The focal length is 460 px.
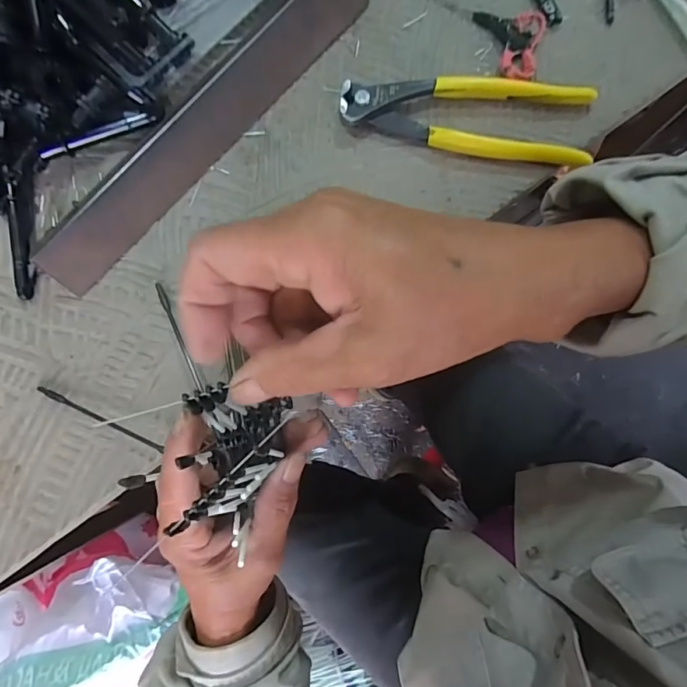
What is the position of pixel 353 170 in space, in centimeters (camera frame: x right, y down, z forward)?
(0.7, -11.6, 31.0)

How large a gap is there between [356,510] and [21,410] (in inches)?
15.32

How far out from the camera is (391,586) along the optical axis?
0.479 metres

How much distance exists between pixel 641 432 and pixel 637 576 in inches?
41.88

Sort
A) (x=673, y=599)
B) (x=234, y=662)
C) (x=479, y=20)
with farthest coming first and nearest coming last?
(x=479, y=20) → (x=234, y=662) → (x=673, y=599)

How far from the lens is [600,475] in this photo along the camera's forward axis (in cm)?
42.7

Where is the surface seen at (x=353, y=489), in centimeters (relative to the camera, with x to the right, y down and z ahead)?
(1.2, 18.5, 58.6)

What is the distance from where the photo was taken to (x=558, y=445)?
455 millimetres

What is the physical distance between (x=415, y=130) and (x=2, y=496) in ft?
1.166

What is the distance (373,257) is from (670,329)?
125 millimetres

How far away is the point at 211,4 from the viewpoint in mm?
323

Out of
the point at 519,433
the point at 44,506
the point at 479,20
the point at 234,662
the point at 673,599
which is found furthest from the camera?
the point at 519,433

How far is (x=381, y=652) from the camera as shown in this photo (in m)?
0.468

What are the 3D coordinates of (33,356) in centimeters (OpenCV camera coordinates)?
(-20.1, 0.9, 29.9)

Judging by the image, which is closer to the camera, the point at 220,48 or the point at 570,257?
the point at 570,257

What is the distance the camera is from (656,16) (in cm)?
31.9

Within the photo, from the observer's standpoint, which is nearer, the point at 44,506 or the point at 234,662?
the point at 234,662

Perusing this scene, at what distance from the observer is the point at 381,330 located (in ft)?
0.457

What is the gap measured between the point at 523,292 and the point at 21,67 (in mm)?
326

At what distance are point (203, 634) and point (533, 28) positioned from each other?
43.5 centimetres

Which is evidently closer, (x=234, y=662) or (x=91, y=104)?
(x=234, y=662)

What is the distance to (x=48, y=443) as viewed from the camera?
29.2cm

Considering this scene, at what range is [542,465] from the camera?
17.68 inches
